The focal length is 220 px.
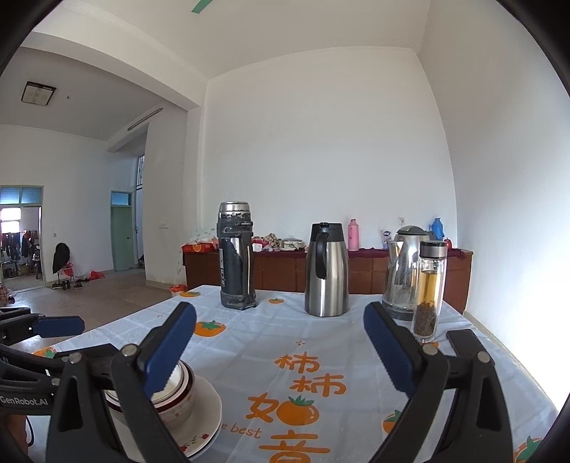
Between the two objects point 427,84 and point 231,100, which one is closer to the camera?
point 427,84

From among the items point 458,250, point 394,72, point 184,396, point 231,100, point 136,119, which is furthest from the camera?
point 136,119

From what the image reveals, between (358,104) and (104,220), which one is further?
(104,220)

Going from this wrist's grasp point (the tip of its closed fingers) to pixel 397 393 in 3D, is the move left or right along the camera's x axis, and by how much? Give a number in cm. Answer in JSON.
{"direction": "right", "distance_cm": 17.8}

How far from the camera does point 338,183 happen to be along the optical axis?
2.513m

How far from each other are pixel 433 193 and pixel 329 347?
259.8cm

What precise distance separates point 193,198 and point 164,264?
1.315m

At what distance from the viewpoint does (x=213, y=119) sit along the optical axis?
3053 millimetres

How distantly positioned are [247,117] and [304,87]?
95.0 centimetres

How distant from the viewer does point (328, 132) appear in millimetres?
2486

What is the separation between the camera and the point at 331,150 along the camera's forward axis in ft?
8.200

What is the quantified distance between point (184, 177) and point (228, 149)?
2.908 feet

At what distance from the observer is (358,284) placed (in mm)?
2124

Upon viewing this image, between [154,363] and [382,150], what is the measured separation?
2.840 meters

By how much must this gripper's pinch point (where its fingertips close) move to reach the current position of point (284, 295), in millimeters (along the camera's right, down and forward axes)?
(20, 152, 649)

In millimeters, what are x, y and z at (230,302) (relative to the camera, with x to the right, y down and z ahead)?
(-149, 181, 651)

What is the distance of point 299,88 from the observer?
254.7 cm

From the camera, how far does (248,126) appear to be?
9.357 feet

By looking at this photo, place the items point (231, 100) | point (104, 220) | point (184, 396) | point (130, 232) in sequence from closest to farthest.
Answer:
point (184, 396)
point (231, 100)
point (104, 220)
point (130, 232)

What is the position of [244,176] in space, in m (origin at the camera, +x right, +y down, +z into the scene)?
(-0.479, -0.945, 2.927)

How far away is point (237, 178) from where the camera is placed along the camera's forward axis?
116.83 inches

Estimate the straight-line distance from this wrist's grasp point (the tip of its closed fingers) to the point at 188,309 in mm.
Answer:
55

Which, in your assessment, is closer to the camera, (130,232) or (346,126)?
(346,126)

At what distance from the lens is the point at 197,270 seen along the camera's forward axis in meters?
2.730

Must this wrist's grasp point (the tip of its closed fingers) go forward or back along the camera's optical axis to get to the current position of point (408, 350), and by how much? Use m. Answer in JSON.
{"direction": "back", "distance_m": 0.057}

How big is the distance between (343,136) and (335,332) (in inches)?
102.16

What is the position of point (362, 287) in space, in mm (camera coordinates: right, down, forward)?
(872, 457, 2112)
